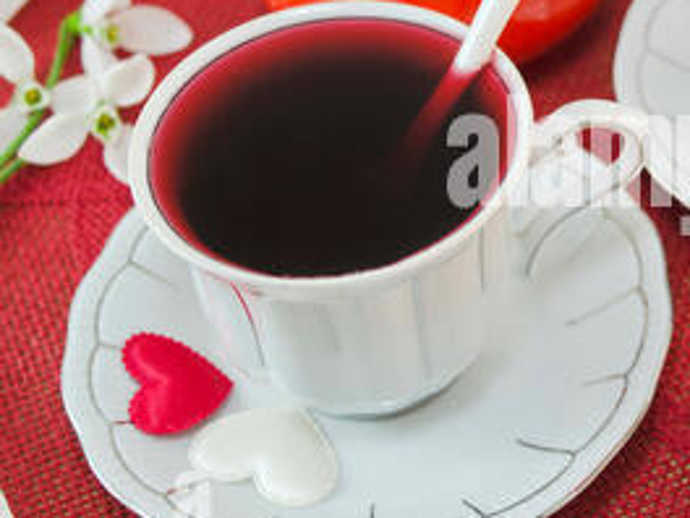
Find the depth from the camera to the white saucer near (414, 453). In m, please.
From the lens, the white saucer near (414, 453) is about 0.533 m away.
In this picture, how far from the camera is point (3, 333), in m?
Relative to the camera, point (3, 333) sits at a depth of 0.576 m.
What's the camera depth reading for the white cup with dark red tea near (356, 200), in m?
The z-distance from the camera to the white cup with dark red tea near (356, 200) is 0.534 m.
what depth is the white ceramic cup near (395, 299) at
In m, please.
The white ceramic cup near (395, 299) lies at roughly 0.505 m from the camera.
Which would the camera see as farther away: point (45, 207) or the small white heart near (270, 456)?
Checking point (45, 207) against the small white heart near (270, 456), the farther from the camera turns out to be point (45, 207).
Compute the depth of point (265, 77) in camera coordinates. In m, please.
The camera is separated from point (265, 77) by 0.548 m.
